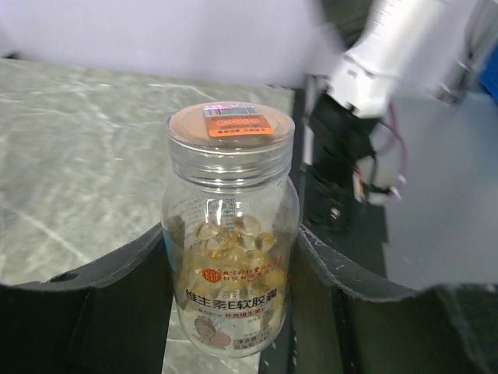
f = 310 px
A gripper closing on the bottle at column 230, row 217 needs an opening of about 1.9 inches.
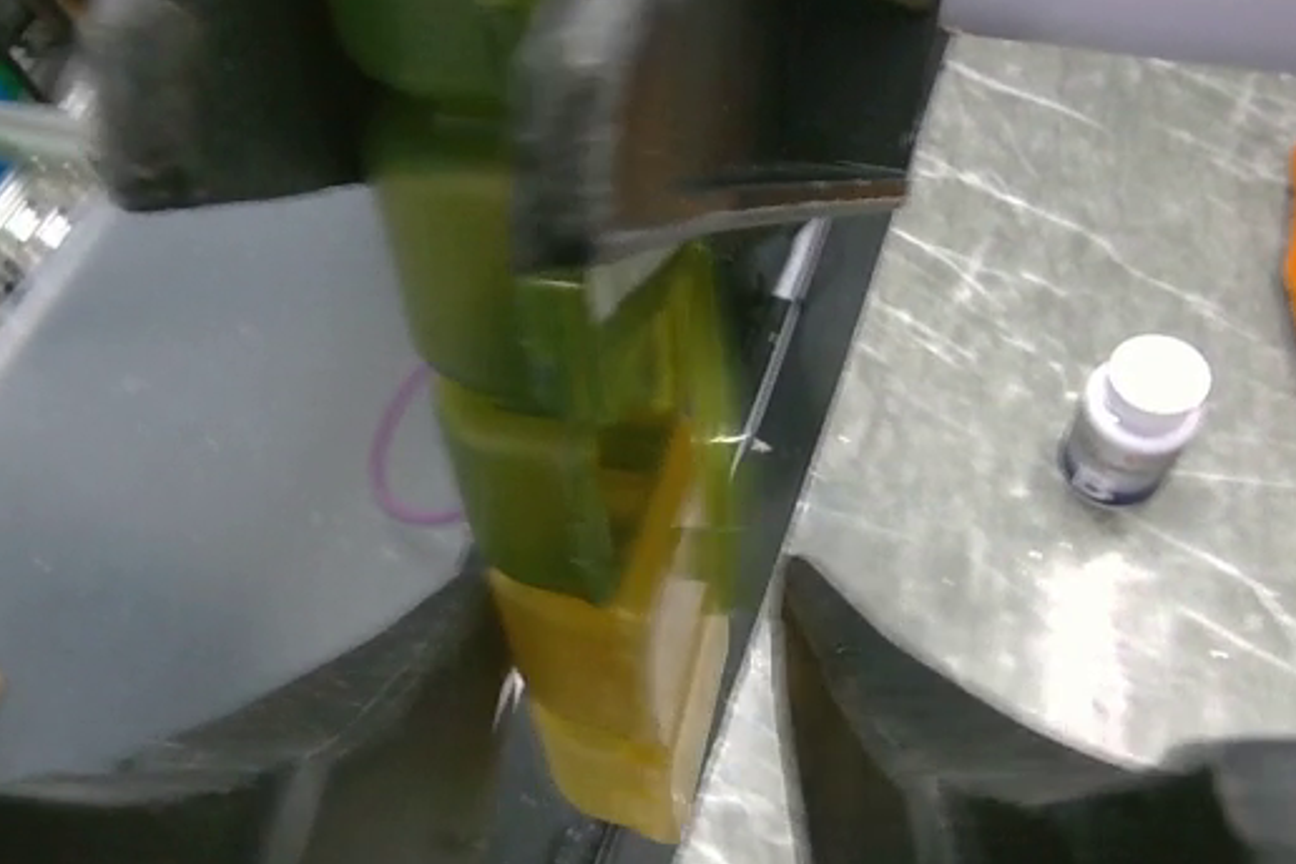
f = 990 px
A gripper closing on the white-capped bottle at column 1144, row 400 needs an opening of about 1.9 inches.
